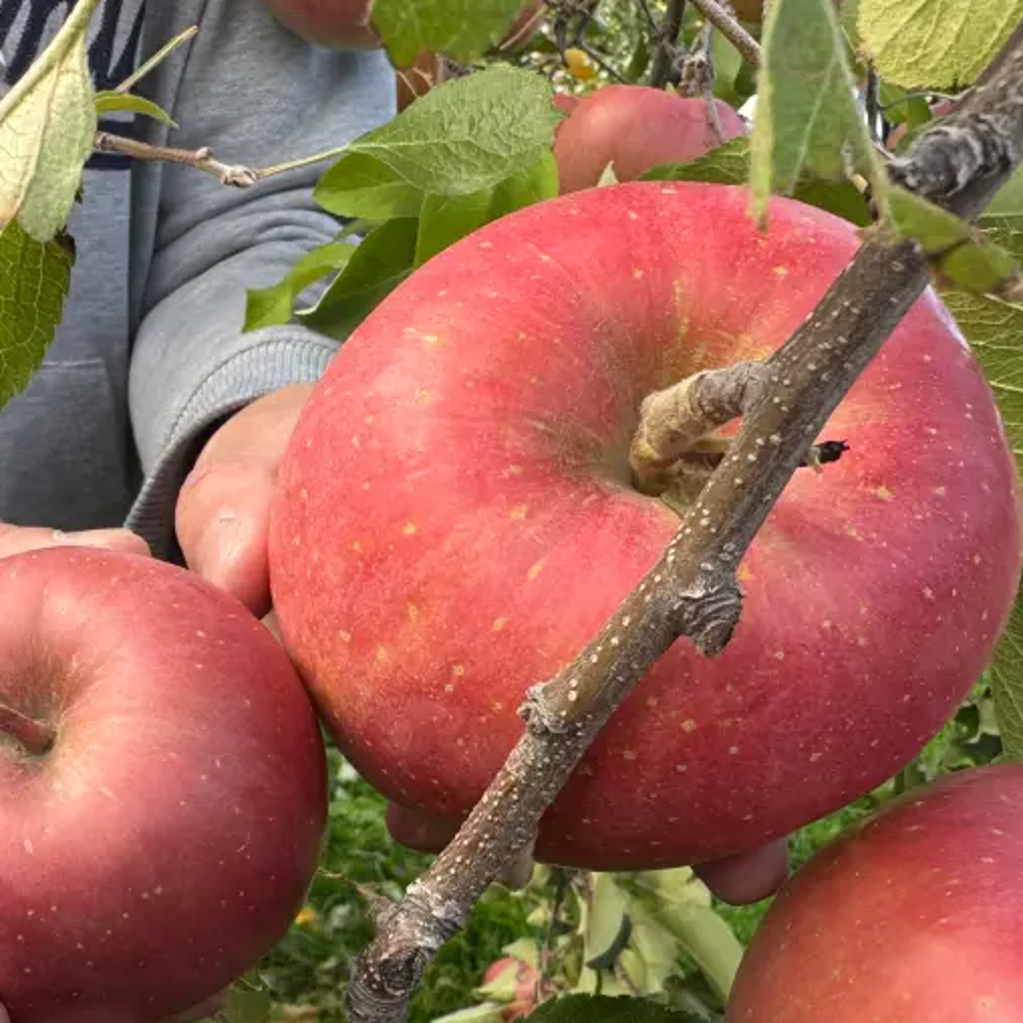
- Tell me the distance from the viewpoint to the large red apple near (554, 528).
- About 31.4 centimetres from the camera.
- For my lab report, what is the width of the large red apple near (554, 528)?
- Around 11.8 centimetres, I'd say.
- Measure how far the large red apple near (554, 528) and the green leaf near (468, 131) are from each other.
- About 9.2 centimetres.
